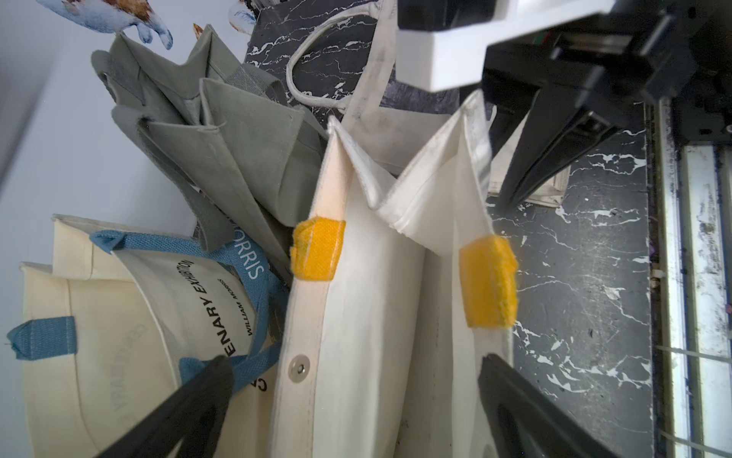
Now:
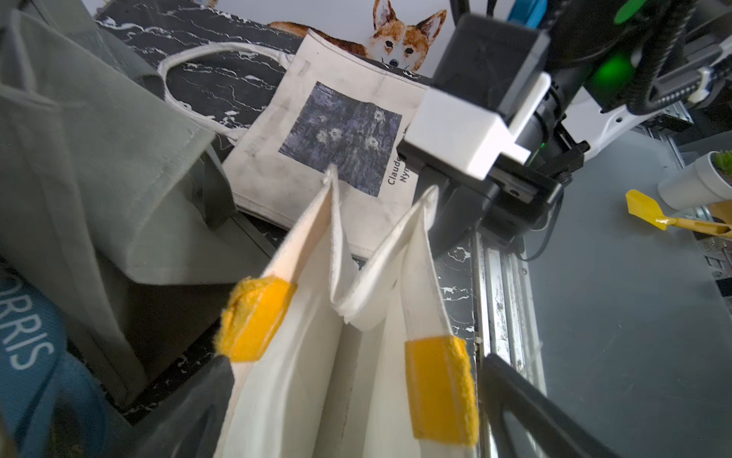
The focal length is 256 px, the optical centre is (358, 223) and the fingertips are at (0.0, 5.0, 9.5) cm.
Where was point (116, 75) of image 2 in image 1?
[247, 95]
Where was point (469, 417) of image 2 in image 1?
[504, 303]
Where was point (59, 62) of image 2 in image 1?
[223, 99]
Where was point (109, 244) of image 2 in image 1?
[267, 203]
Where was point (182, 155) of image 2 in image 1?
[289, 135]
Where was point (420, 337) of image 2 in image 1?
[469, 242]
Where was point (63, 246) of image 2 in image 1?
[247, 208]
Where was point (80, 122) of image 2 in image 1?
[239, 132]
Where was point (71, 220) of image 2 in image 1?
[244, 191]
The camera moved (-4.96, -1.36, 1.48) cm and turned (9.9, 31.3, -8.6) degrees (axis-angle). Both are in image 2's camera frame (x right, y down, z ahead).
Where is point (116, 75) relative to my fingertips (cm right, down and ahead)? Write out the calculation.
Match in image 1: (247, 95)
Lens distortion: small
Corrected for the turn = (247, 95) rotated by (-9.9, -31.3, 8.6) degrees = (59, 66)
Parallax in x = 59 - 116 = -57 px
Pixels from centre = 59 - 358 = -299 px
Depth = (focal length * move right - pixels from centre * move ahead) / parallax = (256 * (-4.96) - (-299) * 1.48) / (-57) = (-1269.76 - (-442.52)) / (-57) = -827.24 / (-57) = 14.5 cm
Right of the camera ≈ -13.7 cm
Down from the camera ≈ -7.9 cm
From the fingertips = (right, down, depth) - fingertips = (-13.7, -7.9, 14.5) - (0.0, 5.0, 9.5) = (-13.7, -12.9, 5.0) cm
If I closed now, would that point be between the fingertips? no
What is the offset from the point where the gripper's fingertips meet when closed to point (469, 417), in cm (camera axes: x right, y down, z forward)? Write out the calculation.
Match in image 1: (504, 303)
Lens distortion: small
Corrected for the turn = (504, 303) rotated by (-9.9, -31.3, 8.6) degrees = (340, 352)
Parallax in x = 340 - 469 = -129 px
Pixels from centre = 340 - 358 = -18 px
Depth = (focal length * move right - pixels from centre * move ahead) / parallax = (256 * (-4.96) - (-18) * 1.48) / (-129) = (-1269.76 - (-26.64)) / (-129) = -1243.12 / (-129) = 9.6 cm
Right of the camera ≈ 4.2 cm
Down from the camera ≈ 6.8 cm
From the fingertips = (right, down, depth) - fingertips = (4.2, 6.8, 9.6) - (0.0, 5.0, 9.5) = (4.2, 1.8, 0.1) cm
If I closed now, would that point be between the fingertips? maybe
